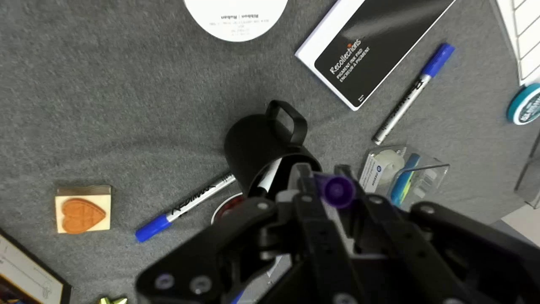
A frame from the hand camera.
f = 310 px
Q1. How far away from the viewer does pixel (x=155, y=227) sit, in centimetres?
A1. About 39.9 centimetres.

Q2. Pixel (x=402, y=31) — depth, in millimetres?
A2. About 379 millimetres.

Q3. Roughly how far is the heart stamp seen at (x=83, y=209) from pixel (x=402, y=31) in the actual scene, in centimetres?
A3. About 42.4 centimetres.

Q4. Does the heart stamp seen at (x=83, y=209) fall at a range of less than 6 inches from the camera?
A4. No.

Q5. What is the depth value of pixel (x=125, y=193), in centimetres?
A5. About 37.2 centimetres.

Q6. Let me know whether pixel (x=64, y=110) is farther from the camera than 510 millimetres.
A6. No.

